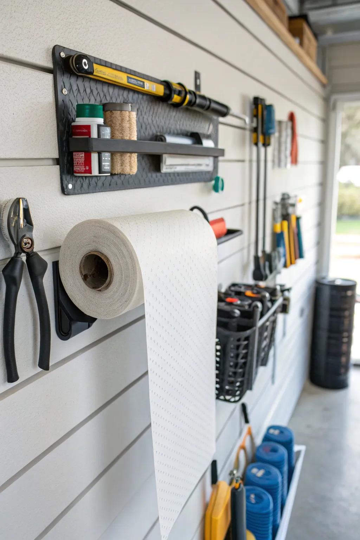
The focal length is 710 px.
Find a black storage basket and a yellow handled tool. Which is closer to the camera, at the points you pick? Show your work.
Black storage basket: pixel (236, 360), depth ~ 138.6 cm
Yellow handled tool: pixel (147, 85), depth ~ 111.1 cm
Comparison: 111.1 < 138.6
Closer: yellow handled tool
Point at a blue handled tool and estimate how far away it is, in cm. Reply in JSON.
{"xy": [267, 142], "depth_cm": 183.4}
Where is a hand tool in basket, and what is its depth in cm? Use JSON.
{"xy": [257, 142], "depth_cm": 177.2}
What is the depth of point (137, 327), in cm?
121.2
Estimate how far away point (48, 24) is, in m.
0.97
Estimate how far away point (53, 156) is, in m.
0.99
